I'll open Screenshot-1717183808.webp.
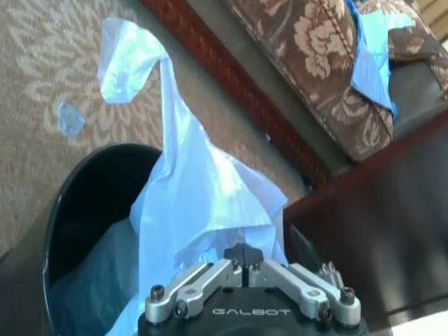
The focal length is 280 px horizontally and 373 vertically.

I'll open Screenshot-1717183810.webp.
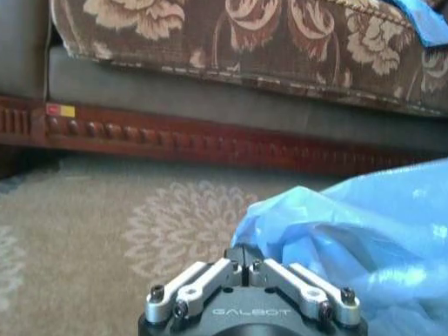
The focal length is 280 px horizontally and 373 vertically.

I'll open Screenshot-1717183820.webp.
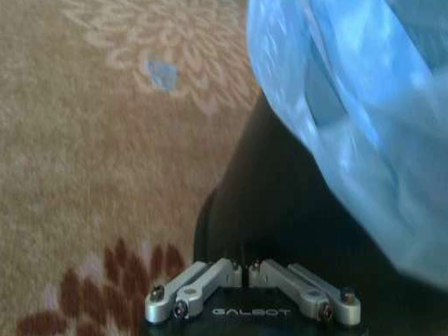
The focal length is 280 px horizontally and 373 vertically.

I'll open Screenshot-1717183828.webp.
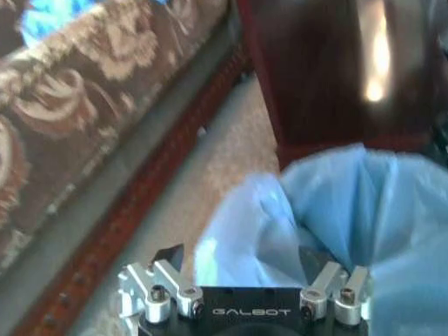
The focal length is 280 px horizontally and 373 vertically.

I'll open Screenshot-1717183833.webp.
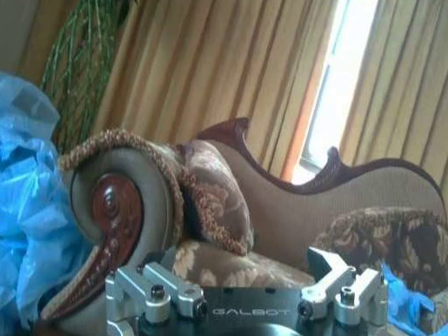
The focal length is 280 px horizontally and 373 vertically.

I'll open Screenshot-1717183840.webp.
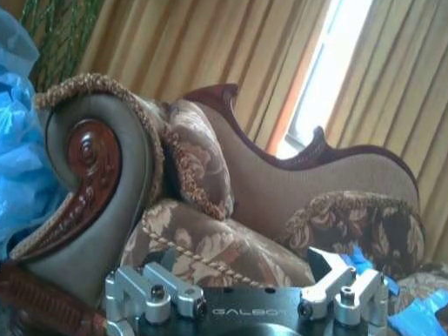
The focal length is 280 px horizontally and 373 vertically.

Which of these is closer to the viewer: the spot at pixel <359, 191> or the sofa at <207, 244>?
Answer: sofa at <207, 244>
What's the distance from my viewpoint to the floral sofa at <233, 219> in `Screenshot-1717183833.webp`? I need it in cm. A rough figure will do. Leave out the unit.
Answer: 93
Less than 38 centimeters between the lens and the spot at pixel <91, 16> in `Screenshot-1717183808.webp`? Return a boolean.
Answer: False
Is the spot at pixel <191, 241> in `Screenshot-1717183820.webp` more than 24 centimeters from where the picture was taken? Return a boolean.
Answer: True
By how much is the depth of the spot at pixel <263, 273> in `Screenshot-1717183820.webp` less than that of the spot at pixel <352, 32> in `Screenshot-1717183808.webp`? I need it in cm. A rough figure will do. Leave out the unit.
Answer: 67
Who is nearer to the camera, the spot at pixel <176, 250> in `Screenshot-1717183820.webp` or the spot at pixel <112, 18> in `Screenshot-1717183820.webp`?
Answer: spot at pixel <176, 250> in `Screenshot-1717183820.webp`
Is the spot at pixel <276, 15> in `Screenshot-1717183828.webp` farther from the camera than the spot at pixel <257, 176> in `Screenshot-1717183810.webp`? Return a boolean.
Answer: False
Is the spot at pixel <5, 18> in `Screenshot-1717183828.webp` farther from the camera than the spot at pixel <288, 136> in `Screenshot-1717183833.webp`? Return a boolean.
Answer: False
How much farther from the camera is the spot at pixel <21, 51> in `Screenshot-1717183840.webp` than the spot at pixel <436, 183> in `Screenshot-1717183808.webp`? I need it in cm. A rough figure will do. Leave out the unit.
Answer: 57
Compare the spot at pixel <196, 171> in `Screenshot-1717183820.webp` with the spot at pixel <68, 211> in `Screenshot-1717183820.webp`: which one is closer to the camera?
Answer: spot at pixel <68, 211> in `Screenshot-1717183820.webp`
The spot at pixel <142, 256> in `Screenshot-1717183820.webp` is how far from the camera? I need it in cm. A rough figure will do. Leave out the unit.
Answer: 29
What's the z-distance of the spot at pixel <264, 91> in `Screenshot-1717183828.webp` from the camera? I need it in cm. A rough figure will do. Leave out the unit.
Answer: 67
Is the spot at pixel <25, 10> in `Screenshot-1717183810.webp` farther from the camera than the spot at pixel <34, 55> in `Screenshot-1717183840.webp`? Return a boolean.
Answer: False
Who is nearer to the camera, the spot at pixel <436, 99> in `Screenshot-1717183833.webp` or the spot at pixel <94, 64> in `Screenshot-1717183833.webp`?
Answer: spot at pixel <94, 64> in `Screenshot-1717183833.webp`
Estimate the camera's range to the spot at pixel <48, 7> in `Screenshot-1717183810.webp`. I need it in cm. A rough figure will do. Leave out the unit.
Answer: 57
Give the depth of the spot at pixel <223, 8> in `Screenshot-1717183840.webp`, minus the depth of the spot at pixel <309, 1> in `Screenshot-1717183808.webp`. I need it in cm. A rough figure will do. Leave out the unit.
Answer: 141
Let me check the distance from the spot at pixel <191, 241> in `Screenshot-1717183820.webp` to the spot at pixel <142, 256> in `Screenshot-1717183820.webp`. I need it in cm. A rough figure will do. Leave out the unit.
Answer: 6
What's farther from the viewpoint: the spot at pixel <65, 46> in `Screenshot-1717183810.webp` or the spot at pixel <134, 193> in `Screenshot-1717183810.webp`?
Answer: spot at pixel <134, 193> in `Screenshot-1717183810.webp`
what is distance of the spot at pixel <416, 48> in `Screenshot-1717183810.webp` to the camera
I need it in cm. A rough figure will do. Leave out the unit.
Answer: 78
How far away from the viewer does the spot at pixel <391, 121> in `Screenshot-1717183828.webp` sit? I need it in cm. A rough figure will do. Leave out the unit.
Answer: 56
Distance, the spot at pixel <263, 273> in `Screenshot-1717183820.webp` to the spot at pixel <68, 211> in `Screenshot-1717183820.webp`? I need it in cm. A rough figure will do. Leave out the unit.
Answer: 21
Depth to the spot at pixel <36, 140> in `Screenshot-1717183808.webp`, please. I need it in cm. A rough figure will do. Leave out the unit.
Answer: 51
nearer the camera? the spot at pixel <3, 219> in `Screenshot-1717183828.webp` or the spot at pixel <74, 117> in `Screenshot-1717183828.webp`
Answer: spot at pixel <3, 219> in `Screenshot-1717183828.webp`
